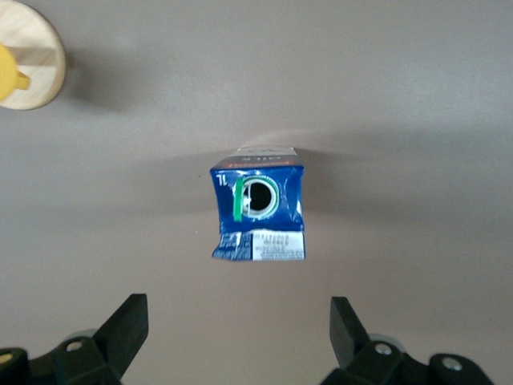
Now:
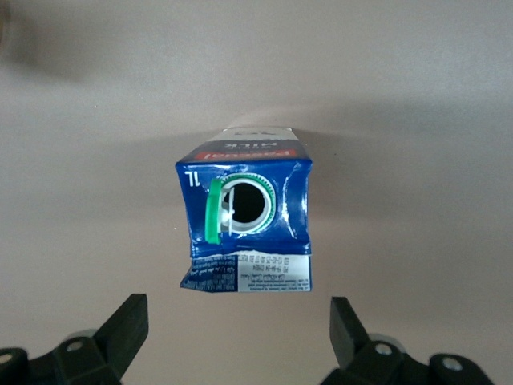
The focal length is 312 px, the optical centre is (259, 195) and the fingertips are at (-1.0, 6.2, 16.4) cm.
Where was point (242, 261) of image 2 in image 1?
[256, 238]
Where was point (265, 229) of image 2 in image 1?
[272, 215]
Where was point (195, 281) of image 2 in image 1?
[222, 251]
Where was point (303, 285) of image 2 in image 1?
[299, 255]
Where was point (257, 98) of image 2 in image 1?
[265, 123]
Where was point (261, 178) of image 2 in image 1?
[269, 179]
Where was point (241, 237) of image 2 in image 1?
[255, 221]
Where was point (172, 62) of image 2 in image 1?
[197, 96]
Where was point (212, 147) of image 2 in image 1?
[232, 160]
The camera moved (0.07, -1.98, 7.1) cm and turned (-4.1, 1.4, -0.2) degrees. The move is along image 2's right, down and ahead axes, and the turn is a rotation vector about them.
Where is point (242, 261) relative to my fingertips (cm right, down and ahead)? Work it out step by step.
In image 1: (256, 238)
Lens distortion: small
With the camera's turn undone = (256, 238) rotated by (4.1, -1.4, 0.2) degrees = (248, 215)
Shift in y = 215 - 261 = -46 px
Pixels from centre = 215 - 195 = 20 px
Depth = (focal length * move down - pixels from centre * move ahead) / shift = (312 * (-1.98) - 20 * 7.1) / (-46) = (-617.76 - 142) / (-46) = -759.76 / (-46) = 16.5 cm
Right of the camera = (x - centre x) * depth / focal length = (242 - 259) * 16.5 / 312 = -0.9 cm
Down from the camera = (y - centre y) * depth / focal length = (261 - 195) * 16.5 / 312 = 3.5 cm
From the fingertips = (right, down, depth) - fingertips = (-0.9, 3.5, 16.5) - (-1.0, 6.2, 16.4) = (0.1, -2.7, 0.1) cm
Between the fingers? no
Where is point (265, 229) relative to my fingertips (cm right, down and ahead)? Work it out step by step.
In image 1: (272, 215)
Lens distortion: small
With the camera's turn undone = (272, 215) rotated by (4.1, -1.4, 0.2) degrees = (264, 193)
Shift in y = 193 - 229 = -36 px
Pixels from centre = 193 - 195 = -2 px
Depth = (focal length * move down - pixels from centre * move ahead) / shift = (312 * (-1.98) - (-2) * 7.1) / (-36) = (-617.76 - (-14.2)) / (-36) = -603.56 / (-36) = 16.8 cm
Right of the camera = (x - centre x) * depth / focal length = (265 - 259) * 16.8 / 312 = 0.3 cm
Down from the camera = (y - centre y) * depth / focal length = (229 - 195) * 16.8 / 312 = 1.8 cm
From the fingertips = (right, down, depth) - fingertips = (0.3, 1.8, 16.8) - (-1.0, 6.2, 16.4) = (1.3, -4.4, 0.4) cm
Between the fingers? no
